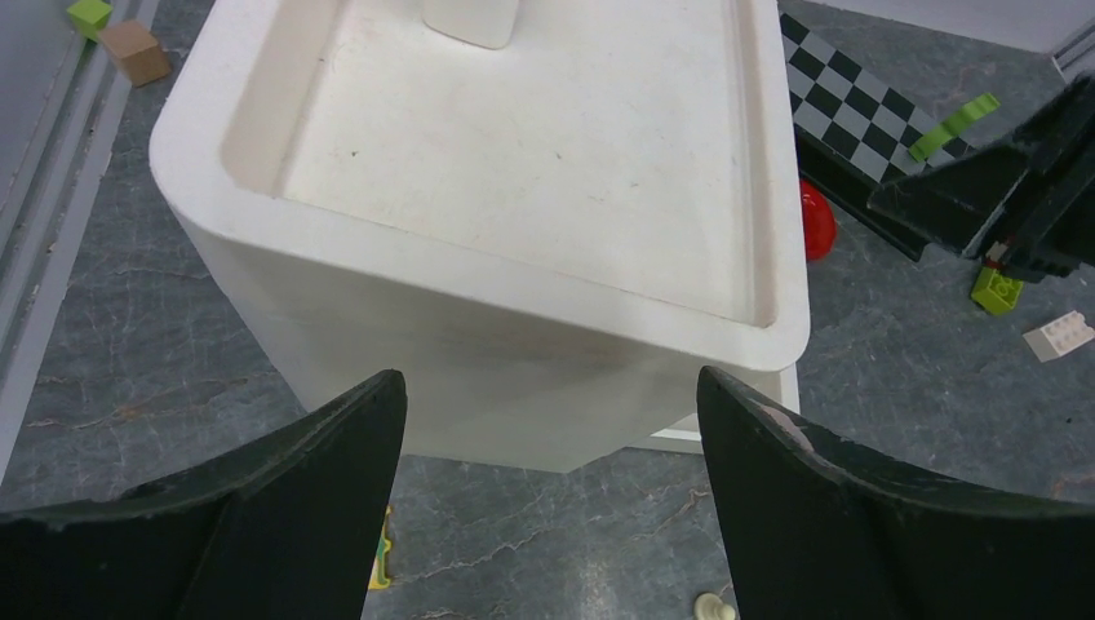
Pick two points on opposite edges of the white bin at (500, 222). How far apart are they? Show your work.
Physical size ≈ 19.0 cm
Edges: (190, 235), (801, 235)
Apparent size = 801 − 190 = 611 px
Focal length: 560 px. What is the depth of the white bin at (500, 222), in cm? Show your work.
Depth = focal length × physical size ÷ apparent size = 560 × 19.0 ÷ 611 = 17.4 cm
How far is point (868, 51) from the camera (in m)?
0.690
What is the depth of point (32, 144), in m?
0.421
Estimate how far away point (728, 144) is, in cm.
22.5
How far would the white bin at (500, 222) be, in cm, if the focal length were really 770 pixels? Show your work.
Depth = focal length × physical size ÷ apparent size = 770 × 19.0 ÷ 611 = 23.9 cm
